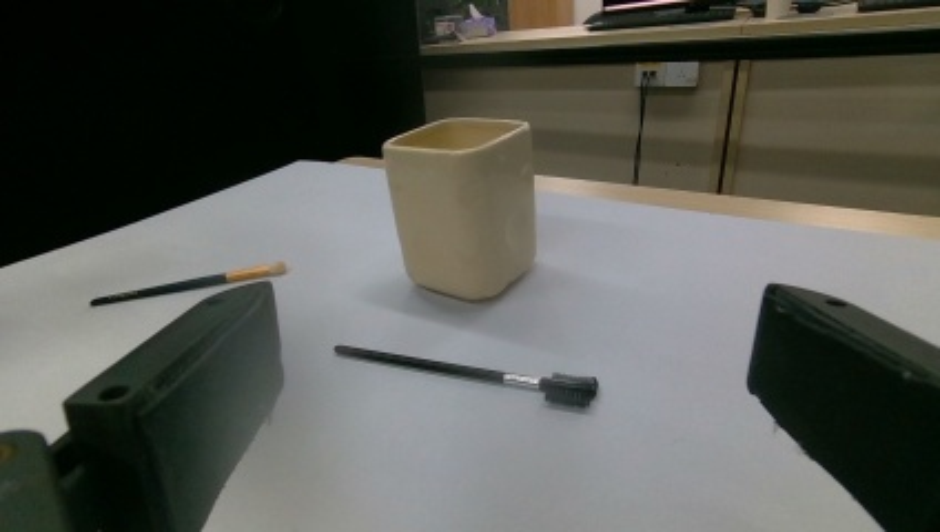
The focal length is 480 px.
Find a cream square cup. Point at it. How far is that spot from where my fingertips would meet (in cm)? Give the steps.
Where the fingertips would meet: pixel (507, 293), depth ≈ 11.2 cm
Cream square cup: pixel (464, 205), depth ≈ 29.8 cm
Forward = object depth - fingertip depth = 29.8 - 11.2 = 18.6 cm
Right of the fingertips ≈ -1.2 cm
Down from the fingertips ≈ -4.3 cm
Total distance = √(forward² + right² + down²) = √(18.6² + (-1.2)² + (-4.3)²) = 19.1 cm
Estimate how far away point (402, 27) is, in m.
1.389
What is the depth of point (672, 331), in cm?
28.9
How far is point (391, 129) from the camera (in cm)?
139.8
